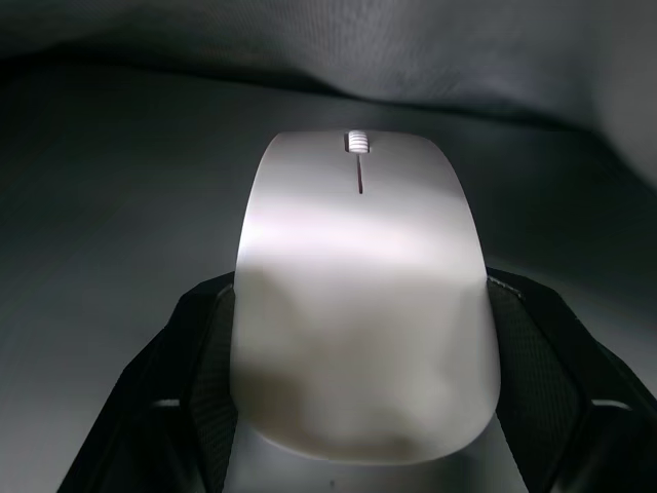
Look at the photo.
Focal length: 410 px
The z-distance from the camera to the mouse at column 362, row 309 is 0.081 m.
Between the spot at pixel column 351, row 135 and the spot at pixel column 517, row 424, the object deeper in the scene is the spot at pixel column 351, row 135.
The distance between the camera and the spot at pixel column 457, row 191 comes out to 0.104 m.
